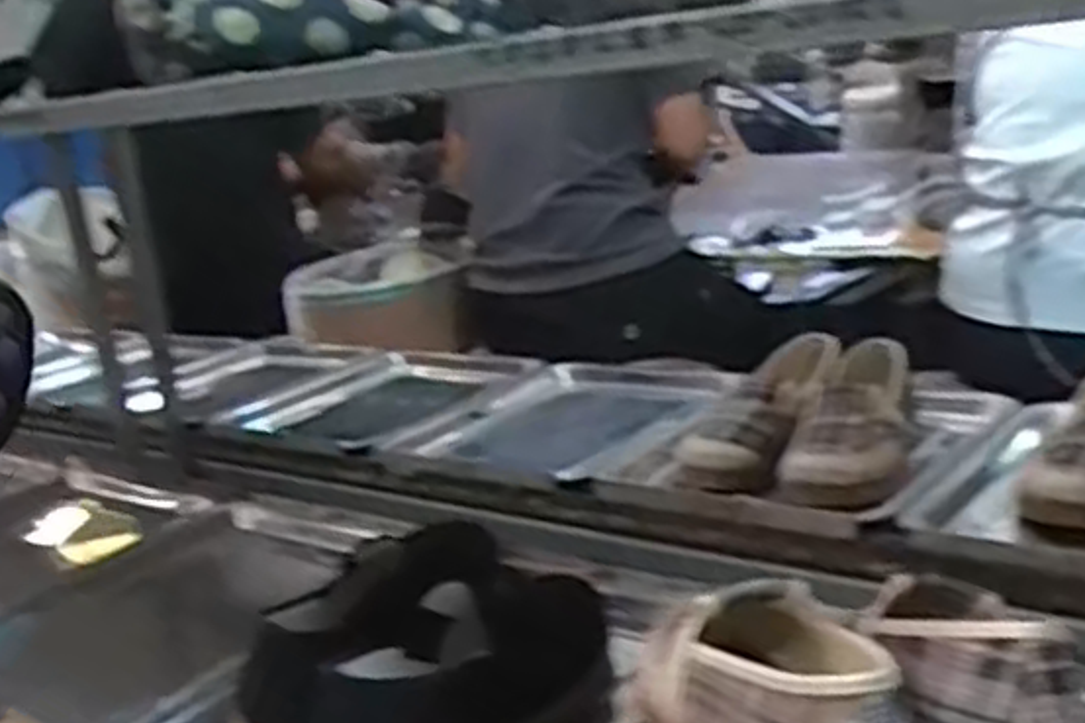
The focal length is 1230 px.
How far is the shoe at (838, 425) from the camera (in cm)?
104.2
